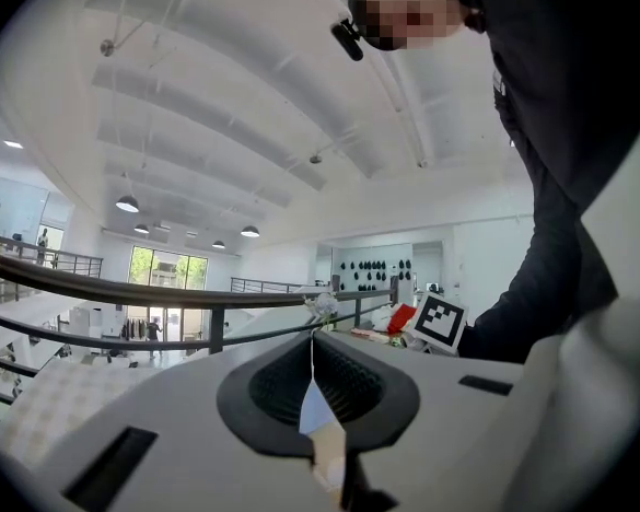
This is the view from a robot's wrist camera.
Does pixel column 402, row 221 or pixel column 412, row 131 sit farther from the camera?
Pixel column 402, row 221
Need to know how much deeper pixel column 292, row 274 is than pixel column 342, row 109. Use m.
2.78 m
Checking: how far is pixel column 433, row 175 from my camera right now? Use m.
2.70 m
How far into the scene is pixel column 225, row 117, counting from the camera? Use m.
2.20 m
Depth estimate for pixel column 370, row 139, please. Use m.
2.64 m
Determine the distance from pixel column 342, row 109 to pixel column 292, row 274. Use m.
4.15 m
